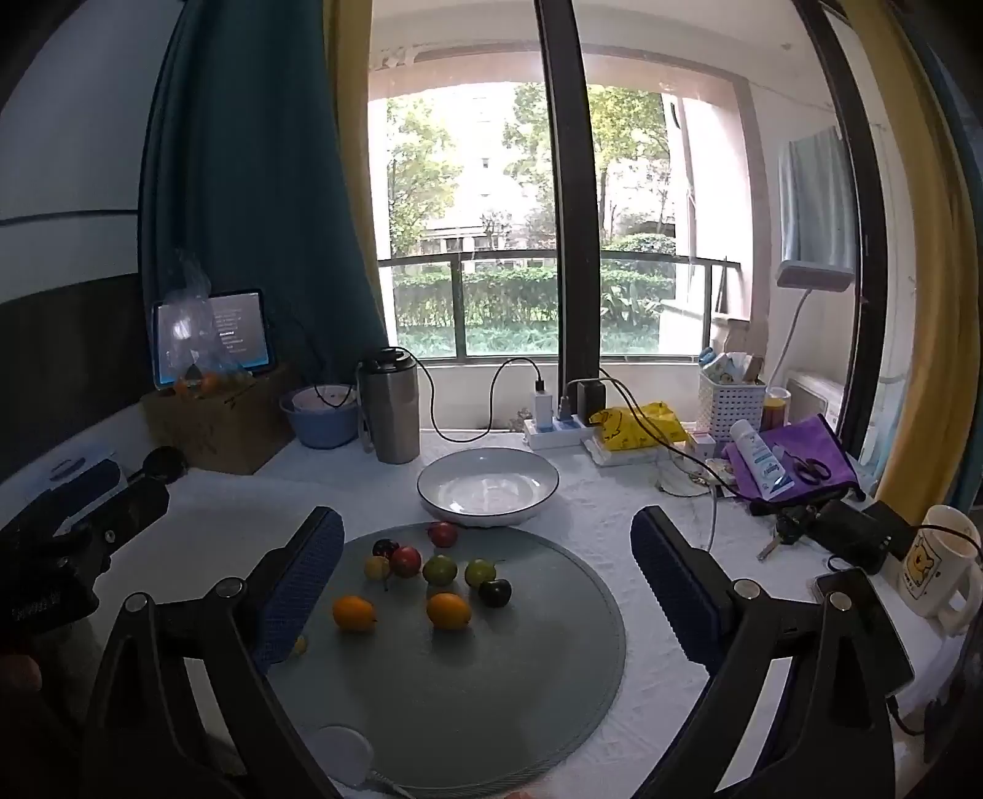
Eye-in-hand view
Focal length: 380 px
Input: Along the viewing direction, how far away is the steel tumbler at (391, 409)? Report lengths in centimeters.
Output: 55.1 cm.
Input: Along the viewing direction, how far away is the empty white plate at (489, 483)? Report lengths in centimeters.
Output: 50.6 cm.
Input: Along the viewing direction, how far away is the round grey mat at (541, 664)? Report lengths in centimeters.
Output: 23.9 cm.
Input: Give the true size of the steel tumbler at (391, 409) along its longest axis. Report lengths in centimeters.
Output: Estimated 18.3 cm.
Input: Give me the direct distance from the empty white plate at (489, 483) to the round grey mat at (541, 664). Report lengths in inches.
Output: Looks like 11.2 in.
